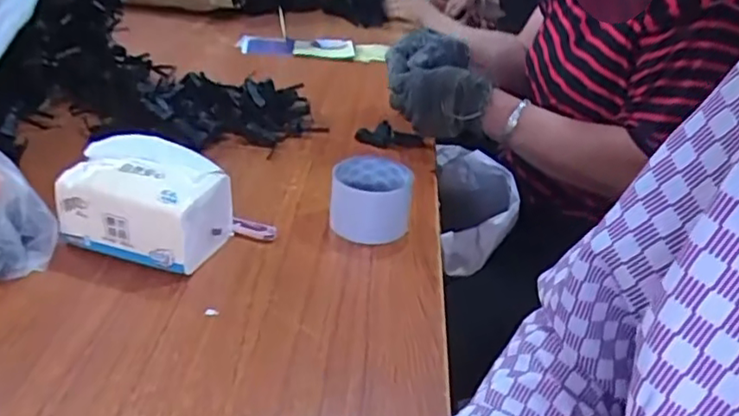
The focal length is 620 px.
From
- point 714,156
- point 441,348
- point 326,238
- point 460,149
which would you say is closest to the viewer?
point 714,156

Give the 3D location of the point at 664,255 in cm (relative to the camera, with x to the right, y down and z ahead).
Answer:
(13.3, 2.1, 28.0)

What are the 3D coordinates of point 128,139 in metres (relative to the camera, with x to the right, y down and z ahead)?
(-0.231, -0.065, 0.594)

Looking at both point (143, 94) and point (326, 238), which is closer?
point (326, 238)

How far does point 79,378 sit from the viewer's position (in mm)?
445

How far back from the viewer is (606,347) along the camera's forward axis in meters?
0.336

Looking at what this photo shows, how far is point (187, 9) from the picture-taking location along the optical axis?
4.790 ft

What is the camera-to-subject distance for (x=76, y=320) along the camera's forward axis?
49.1 cm

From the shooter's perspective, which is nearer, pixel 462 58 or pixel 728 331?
pixel 728 331

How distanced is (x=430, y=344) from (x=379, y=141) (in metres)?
0.401

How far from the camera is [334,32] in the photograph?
144.0 centimetres

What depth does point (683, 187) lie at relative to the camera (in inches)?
10.97

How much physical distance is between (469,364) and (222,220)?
1.204ft

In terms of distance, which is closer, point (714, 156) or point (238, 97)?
point (714, 156)

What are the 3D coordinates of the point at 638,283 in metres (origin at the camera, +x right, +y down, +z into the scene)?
(0.125, 0.035, 0.289)

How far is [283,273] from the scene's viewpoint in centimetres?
57.8

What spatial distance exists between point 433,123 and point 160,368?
1.554 feet

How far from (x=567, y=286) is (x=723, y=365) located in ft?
0.324

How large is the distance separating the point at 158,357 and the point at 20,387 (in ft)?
0.304

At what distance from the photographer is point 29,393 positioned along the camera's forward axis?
431mm

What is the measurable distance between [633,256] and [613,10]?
53.5 cm

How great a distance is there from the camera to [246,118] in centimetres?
81.9

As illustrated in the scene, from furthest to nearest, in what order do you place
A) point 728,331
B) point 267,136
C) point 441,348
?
1. point 267,136
2. point 441,348
3. point 728,331
